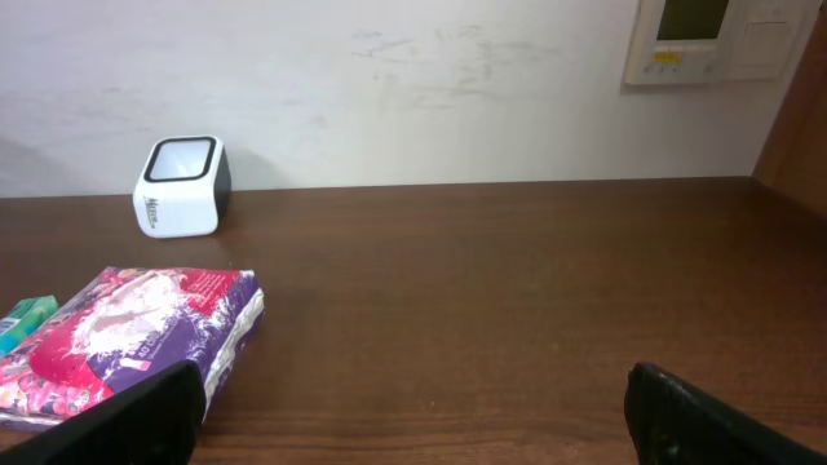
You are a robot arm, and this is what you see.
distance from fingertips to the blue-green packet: 0.344 metres
